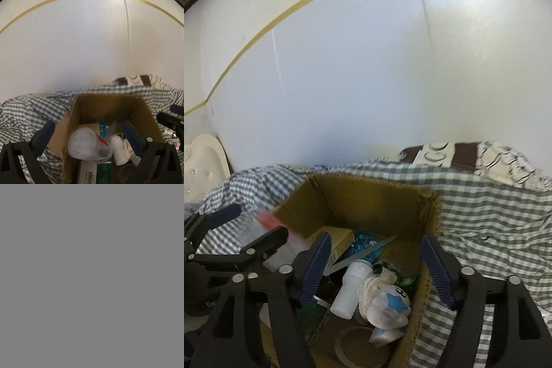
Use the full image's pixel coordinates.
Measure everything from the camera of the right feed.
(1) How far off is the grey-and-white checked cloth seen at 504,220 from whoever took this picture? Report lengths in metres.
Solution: It's about 0.227 m away.
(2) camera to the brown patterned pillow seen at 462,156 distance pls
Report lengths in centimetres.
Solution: 22.6 cm from the camera.
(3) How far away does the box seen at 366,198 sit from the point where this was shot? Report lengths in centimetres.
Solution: Around 28.4 cm.
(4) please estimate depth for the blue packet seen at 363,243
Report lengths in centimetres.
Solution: Approximately 31.5 cm.
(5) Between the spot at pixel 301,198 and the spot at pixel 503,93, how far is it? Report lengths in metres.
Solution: Estimated: 0.396 m.
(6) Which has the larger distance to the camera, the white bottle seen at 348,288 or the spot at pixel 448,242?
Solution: The spot at pixel 448,242 is farther.
